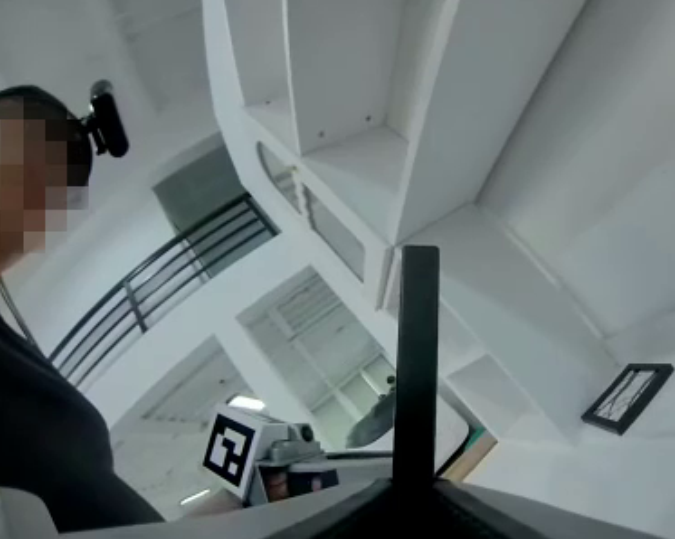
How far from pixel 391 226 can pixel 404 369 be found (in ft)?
1.313

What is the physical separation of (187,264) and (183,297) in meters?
0.349

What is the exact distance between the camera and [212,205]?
3.715 meters

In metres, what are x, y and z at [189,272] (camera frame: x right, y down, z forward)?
(-1.537, -0.024, 2.864)

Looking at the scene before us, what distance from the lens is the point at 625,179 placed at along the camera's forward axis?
0.275 m

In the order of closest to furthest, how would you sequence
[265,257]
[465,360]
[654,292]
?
[654,292], [465,360], [265,257]

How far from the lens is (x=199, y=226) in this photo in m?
3.056

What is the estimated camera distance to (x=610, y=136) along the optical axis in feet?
0.896

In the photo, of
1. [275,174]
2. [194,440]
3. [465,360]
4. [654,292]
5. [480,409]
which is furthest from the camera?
[194,440]

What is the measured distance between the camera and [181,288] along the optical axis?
2774mm

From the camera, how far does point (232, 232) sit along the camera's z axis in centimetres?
299.5

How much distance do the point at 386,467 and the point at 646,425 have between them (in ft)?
1.296

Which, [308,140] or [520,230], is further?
[308,140]

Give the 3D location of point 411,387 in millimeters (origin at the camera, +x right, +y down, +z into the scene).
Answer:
(28, 46, 97)

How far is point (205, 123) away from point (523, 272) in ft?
14.365

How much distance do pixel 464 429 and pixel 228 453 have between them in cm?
122.4

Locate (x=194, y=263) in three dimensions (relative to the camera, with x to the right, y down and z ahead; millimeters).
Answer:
(-1492, -112, 2909)

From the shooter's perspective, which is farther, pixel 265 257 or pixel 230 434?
pixel 265 257

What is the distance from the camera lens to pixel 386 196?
0.574m

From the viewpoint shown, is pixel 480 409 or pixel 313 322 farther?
pixel 313 322

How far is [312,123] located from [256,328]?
237.6 centimetres

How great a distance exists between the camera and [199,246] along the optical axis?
299.3 centimetres

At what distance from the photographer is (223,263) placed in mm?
2879
